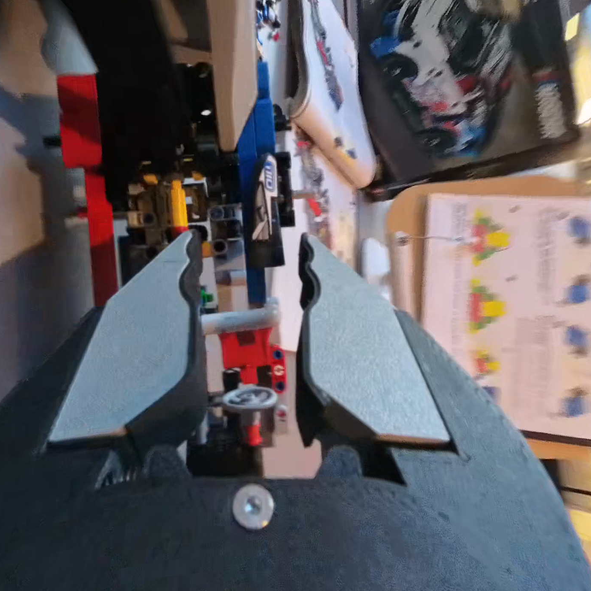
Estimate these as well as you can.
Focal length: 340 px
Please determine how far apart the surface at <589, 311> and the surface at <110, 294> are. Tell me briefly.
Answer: Looks like 541mm.
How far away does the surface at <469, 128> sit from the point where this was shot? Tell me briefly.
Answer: Somewhere near 502mm.
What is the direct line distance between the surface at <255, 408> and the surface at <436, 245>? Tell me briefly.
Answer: About 395mm apart.
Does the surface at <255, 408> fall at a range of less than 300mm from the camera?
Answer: Yep.
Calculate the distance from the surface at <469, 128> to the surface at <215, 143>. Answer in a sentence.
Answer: It comes to 490mm.
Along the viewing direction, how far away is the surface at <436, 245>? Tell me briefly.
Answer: Around 462mm.
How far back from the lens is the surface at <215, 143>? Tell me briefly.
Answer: Looks like 133mm.
